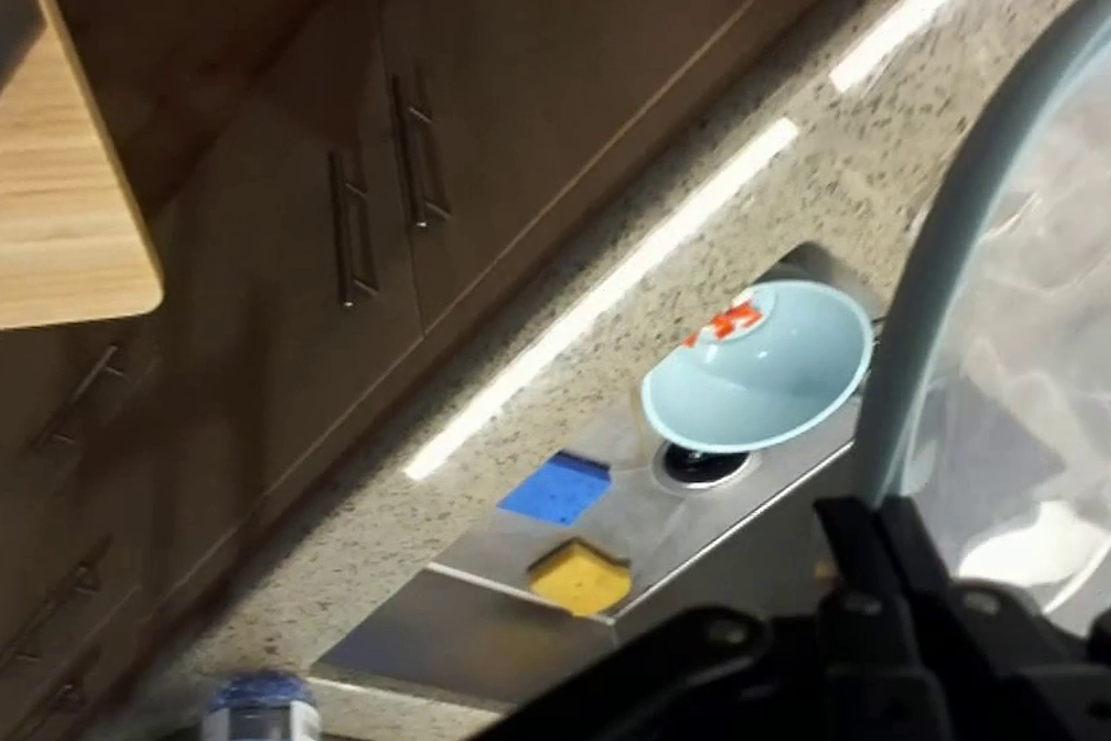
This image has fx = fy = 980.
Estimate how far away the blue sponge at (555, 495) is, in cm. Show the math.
True span ~ 8.6 cm
Edge pixels: (531, 519), (594, 459)
Span in the image = sqrt((594 - 531)**2 + (519 - 459)**2) = 87 px
Depth = focal length * true span / span in the image = 980 * 8.6 / 87 = 96.9 cm
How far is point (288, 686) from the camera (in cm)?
74.8
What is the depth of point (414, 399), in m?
0.619
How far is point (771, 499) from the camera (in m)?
1.036
